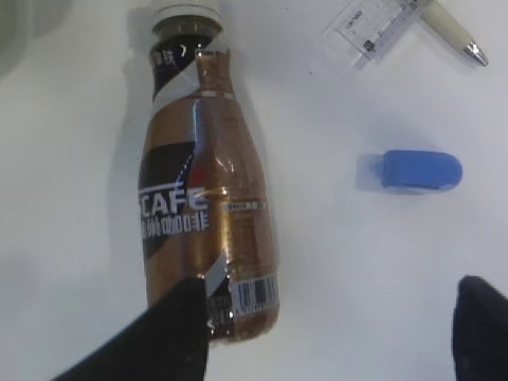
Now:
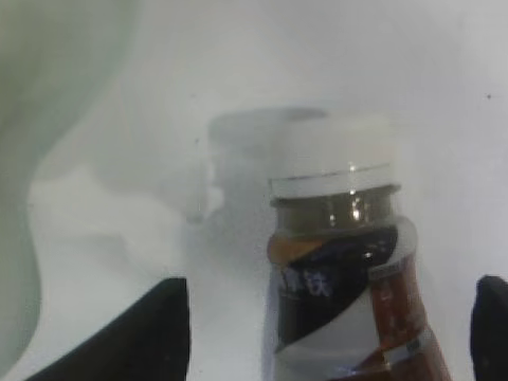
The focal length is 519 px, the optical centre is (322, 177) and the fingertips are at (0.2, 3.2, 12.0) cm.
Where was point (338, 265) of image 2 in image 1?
[179, 47]
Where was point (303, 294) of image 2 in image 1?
[163, 66]
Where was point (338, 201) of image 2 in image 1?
[183, 19]
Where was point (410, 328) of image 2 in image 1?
[218, 85]
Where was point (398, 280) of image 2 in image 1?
[214, 62]
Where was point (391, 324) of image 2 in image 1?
[207, 79]
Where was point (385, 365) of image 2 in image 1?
[202, 95]
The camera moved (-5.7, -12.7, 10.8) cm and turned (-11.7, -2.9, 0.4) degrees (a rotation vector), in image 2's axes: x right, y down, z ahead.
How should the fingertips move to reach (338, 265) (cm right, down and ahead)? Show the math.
Same point in image 1: (179, 47)
Lens distortion: small
Corrected for the turn = (179, 47) rotated by (11.7, 2.9, -0.4) degrees = (196, -70)
Disparity in y = -70 − 265 = -335 px
Pixels from centre = -70 − 177 = -247 px
Depth = (focal length × move down − pixels from centre × move ahead) / disparity = (519 × (-12.7) − (-247) × 10.8) / (-335) = (-6591.3 − (-2667.6)) / (-335) = -3923.7 / (-335) = 11.7 cm
Right of the camera = (x − centre x) × depth / focal length = (338 − 322) × 11.7 / 519 = 0.4 cm
Down from the camera = (y − centre y) × depth / focal length = (265 − 177) × 11.7 / 519 = 2.0 cm
Offset = (right, down, depth) − fingertips = (0.4, 2.0, 11.7) − (0.2, 3.2, 12.0) = (0.2, -1.2, -0.3) cm
If I closed now, would that point be between the fingertips? maybe
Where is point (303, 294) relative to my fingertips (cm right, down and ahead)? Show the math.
Same point in image 1: (163, 66)
Lens distortion: small
Corrected for the turn = (163, 66) rotated by (11.7, 2.9, -0.4) degrees = (181, -48)
Disparity in y = -48 − 294 = -342 px
Pixels from centre = -48 − 177 = -225 px
Depth = (focal length × move down − pixels from centre × move ahead) / disparity = (519 × (-12.7) − (-225) × 10.8) / (-342) = (-6591.3 − (-2430)) / (-342) = -4161.3 / (-342) = 12.2 cm
Right of the camera = (x − centre x) × depth / focal length = (303 − 322) × 12.2 / 519 = -0.4 cm
Down from the camera = (y − centre y) × depth / focal length = (294 − 177) × 12.2 / 519 = 2.8 cm
Offset = (right, down, depth) − fingertips = (-0.4, 2.8, 12.2) − (0.2, 3.2, 12.0) = (-0.6, -0.4, 0.2) cm
If I closed now, would that point be between the fingertips? yes
